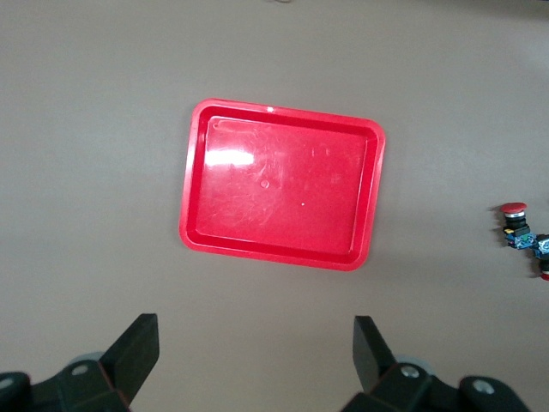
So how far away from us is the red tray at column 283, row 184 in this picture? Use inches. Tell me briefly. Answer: About 23.5 inches.
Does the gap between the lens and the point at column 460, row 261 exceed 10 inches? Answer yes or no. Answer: yes
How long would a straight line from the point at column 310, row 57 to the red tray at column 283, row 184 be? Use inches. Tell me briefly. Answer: Best guess: 8.9 inches.
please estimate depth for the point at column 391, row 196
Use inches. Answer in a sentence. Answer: It's roughly 23.7 inches from the lens.
